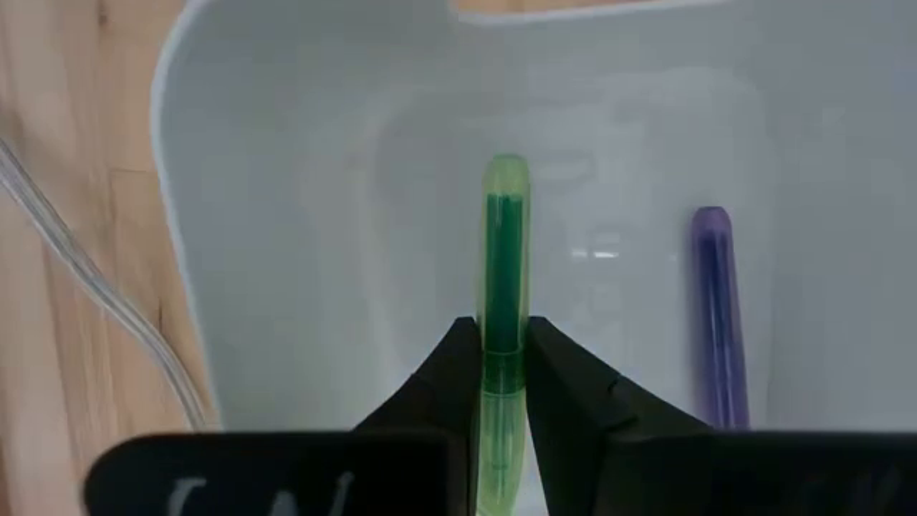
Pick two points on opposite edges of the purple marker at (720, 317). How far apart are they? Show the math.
Physical span ≈ 1.2 cm
Endpoints: (698, 320), (738, 316)
Span in pixels = √((738 - 698)² + (320 - 316)²) = 40 px
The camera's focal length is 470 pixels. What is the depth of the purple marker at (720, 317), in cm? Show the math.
Distance = focal length · physical span / span in pixels = 470 · 1.2 / 40 = 14.1 cm
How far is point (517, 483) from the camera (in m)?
0.118
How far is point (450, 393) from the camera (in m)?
0.069
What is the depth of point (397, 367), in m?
0.148
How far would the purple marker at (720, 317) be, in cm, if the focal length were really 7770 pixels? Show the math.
Distance = focal length · physical span / span in pixels = 7770 · 1.2 / 40 = 233.1 cm
